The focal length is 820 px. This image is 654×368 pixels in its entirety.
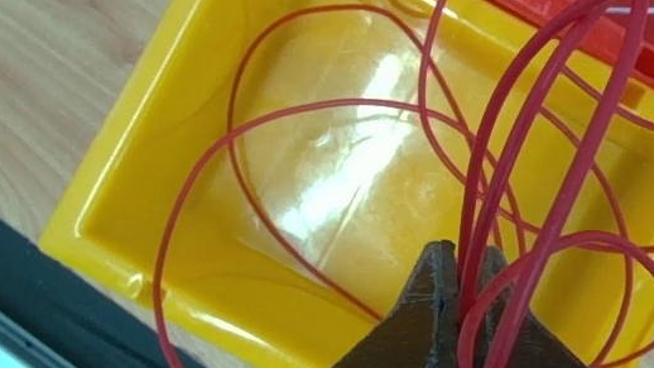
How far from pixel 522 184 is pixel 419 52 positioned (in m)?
0.06

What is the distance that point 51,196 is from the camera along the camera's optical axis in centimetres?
32.4

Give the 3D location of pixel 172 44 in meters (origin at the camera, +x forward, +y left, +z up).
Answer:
(0.237, 0.042, 0.039)

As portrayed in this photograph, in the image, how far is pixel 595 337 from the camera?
0.901 feet

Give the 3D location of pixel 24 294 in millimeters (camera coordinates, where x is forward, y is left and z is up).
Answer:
(344, 115, -43)

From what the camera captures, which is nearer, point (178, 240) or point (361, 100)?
point (178, 240)

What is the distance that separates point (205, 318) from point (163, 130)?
57 mm

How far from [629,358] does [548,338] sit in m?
0.19

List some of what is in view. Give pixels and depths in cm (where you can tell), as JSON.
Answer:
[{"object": "yellow plastic bin", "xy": [148, 85], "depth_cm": 23.8}, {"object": "thin red wire", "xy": [561, 66]}]

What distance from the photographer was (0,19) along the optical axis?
0.32 m

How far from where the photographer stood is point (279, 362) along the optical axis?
0.828 feet

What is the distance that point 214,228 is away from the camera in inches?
12.05

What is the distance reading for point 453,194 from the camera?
0.981 feet

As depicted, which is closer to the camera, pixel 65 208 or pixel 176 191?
pixel 65 208

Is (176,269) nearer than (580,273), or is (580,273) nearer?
(176,269)

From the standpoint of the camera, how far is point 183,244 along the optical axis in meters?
0.27

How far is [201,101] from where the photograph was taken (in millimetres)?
266

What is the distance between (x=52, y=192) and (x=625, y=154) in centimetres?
21.1
